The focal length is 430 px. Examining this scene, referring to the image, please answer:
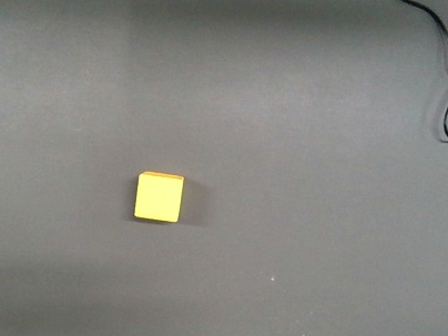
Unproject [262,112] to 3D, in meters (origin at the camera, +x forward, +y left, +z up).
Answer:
(0.544, -0.046, 0.067)

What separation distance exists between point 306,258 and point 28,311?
37.0 cm

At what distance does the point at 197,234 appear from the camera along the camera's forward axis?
1.781 feet

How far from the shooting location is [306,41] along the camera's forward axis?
0.55 m

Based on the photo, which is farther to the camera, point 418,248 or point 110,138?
point 418,248

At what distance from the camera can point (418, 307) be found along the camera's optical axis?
57.0 centimetres

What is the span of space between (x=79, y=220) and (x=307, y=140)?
304 millimetres

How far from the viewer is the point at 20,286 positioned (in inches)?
20.69

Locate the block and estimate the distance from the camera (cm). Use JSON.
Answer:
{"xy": [159, 197], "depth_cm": 49.2}

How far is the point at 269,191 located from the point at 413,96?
0.691 feet

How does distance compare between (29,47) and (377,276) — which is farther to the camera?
(377,276)

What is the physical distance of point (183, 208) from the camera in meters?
0.54

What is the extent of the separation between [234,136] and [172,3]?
0.580 ft

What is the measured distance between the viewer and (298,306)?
55.7 cm

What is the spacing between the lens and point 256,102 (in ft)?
1.78

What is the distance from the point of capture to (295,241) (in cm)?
55.4

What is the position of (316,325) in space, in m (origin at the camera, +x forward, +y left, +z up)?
(0.560, -0.121, -0.206)
